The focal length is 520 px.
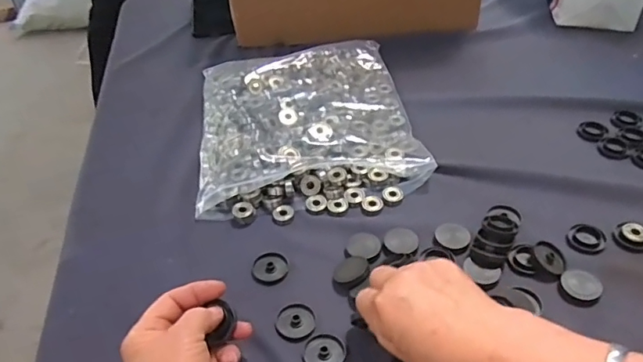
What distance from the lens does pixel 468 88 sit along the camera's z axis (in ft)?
2.25

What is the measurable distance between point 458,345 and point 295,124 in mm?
348

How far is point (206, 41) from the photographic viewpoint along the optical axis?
33.17 inches

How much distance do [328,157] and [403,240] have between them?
0.443 ft

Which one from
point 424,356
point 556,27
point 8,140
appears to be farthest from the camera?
point 8,140

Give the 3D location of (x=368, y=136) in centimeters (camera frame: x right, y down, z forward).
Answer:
(5.4, -5.0, 59.1)

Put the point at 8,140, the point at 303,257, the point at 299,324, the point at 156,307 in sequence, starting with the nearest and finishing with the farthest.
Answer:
the point at 156,307
the point at 299,324
the point at 303,257
the point at 8,140

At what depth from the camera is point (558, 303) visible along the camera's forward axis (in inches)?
17.15

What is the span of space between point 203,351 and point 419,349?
0.14m

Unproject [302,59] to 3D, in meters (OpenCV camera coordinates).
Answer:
(-0.026, -0.164, 0.698)

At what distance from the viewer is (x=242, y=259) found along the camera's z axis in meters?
0.50

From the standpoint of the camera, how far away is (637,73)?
0.73 m

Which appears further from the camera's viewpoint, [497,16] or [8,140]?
[8,140]

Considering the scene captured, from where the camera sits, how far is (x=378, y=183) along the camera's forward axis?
1.834ft

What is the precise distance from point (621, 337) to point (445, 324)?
18.2 centimetres

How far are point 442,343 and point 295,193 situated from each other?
264 mm

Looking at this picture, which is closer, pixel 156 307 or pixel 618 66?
pixel 156 307

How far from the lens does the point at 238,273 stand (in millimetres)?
481

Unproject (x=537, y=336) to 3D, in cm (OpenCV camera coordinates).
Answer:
(13.3, 9.5, 31.8)

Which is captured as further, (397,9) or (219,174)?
(397,9)

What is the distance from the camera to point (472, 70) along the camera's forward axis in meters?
0.71

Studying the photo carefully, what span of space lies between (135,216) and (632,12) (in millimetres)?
770

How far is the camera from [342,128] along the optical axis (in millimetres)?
600
